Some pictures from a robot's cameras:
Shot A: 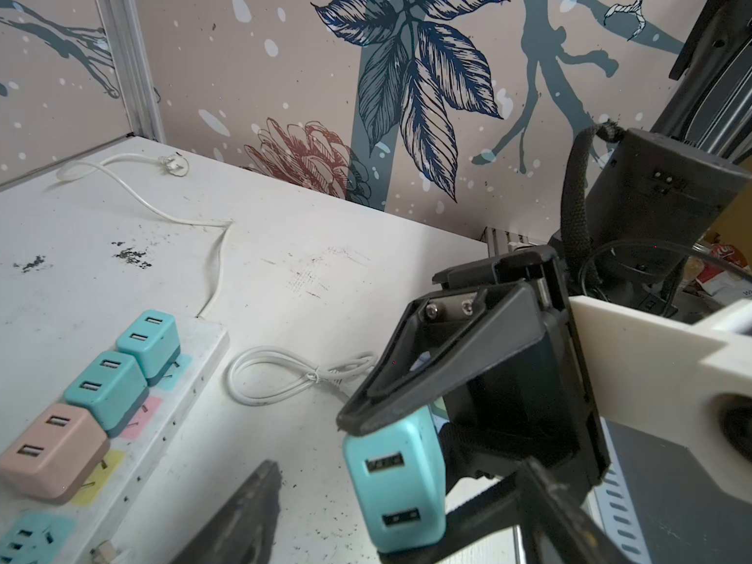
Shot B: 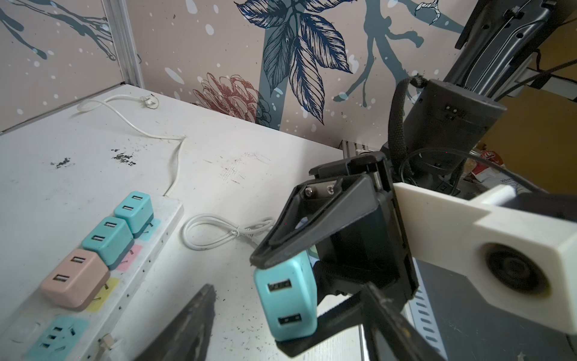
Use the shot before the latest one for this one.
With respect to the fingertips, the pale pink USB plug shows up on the left side of the frame.
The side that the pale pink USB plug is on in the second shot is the left.
